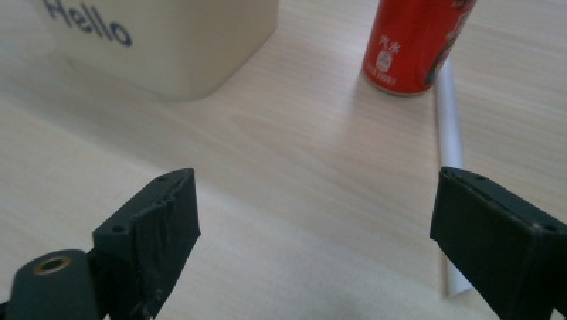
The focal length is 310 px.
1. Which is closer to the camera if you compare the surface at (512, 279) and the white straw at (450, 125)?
the surface at (512, 279)
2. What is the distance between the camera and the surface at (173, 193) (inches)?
3.1 inches
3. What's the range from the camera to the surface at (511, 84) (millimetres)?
249 millimetres
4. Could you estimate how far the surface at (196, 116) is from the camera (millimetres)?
209 millimetres
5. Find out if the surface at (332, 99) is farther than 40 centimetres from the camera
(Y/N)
N
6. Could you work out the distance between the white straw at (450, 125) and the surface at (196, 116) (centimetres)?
17.2 centimetres
